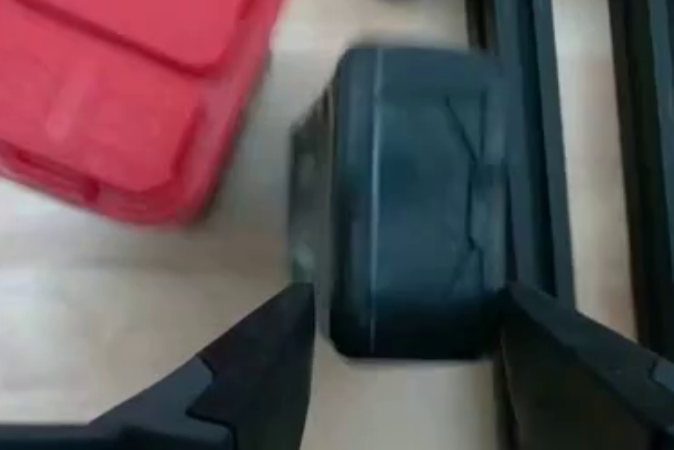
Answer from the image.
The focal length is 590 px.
> The gripper is over the red-topped spice at pixel 105,47 and must go to the black boxy spice at pixel 412,201. Which way across the image should it move, left or right?
Right.
> In a mirrored copy of this image, which would be further right, the red-topped spice at pixel 105,47 or the black boxy spice at pixel 412,201?
The red-topped spice.
> Which is safer from a crop that removes the top part of the photo, the red-topped spice at pixel 105,47 or the black boxy spice at pixel 412,201?
The black boxy spice.
